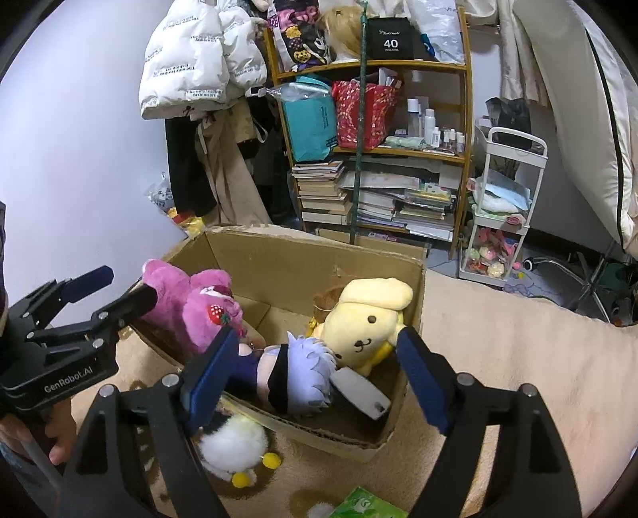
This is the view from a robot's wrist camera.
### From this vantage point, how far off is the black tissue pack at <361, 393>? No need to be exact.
15 centimetres

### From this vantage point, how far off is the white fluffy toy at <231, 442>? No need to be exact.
16 centimetres

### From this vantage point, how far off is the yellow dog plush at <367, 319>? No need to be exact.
19 centimetres

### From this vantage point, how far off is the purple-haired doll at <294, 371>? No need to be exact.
18 centimetres

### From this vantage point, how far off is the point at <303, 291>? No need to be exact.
26 centimetres

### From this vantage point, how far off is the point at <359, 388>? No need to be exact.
15 centimetres

